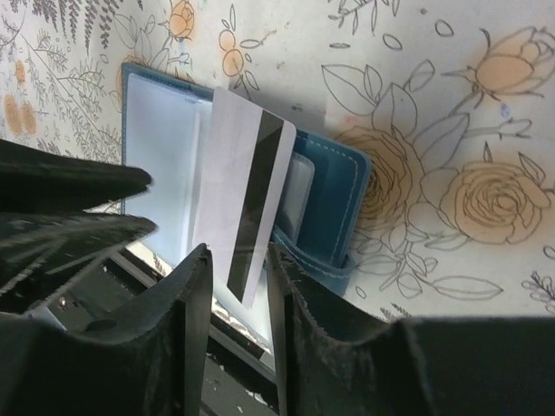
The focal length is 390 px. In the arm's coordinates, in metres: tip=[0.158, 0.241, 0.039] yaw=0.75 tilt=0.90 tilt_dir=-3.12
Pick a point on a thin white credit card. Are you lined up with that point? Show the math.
Thin white credit card: at (245, 198)
Where the gripper would land, going straight down: (266, 238)
Error right in the image ≈ -0.012 m
Error up in the image ≈ 0.014 m
Image right, in the arm's axes = (cos(yaw), sin(yaw)) = (cos(0.75), sin(0.75)) = (0.732, 0.682)
Image up, in the arm's axes = (-sin(yaw), cos(yaw)) = (-0.682, 0.732)
Move = error right × image right + error up × image up = -0.012 × (0.732, 0.682) + 0.014 × (-0.682, 0.732) = (-0.018, 0.002) m
Target = tip + move = (0.158, 0.241) + (-0.018, 0.002) = (0.140, 0.243) m
Distance to move = √((-0.018)² + 0.002²) = 0.018 m
Lined up (within 0.02 m)? 0.018 < 0.02, so yes
